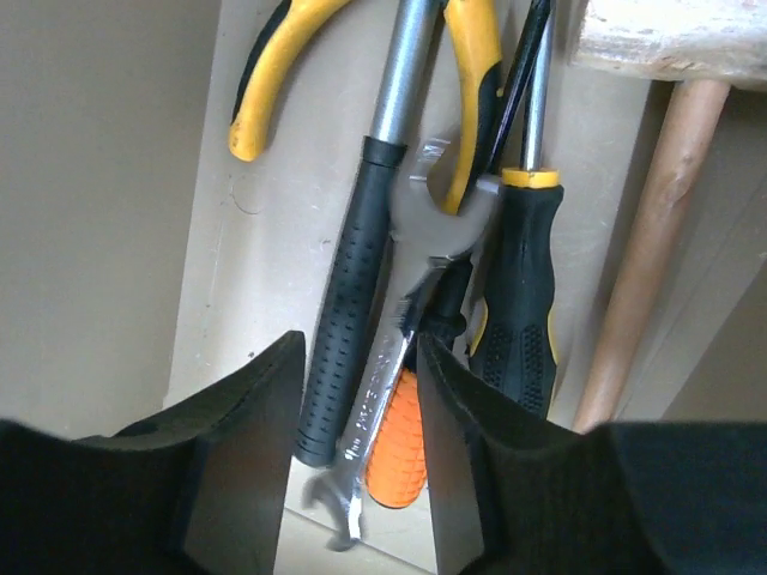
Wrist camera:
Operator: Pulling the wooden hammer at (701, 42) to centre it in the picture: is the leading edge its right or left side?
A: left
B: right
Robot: A
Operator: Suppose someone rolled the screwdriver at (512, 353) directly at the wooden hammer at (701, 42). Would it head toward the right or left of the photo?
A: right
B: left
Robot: A
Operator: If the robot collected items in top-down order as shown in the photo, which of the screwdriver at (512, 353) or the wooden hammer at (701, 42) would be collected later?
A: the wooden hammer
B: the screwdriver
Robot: B
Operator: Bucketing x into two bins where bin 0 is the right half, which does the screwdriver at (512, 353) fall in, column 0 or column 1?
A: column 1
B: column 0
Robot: B
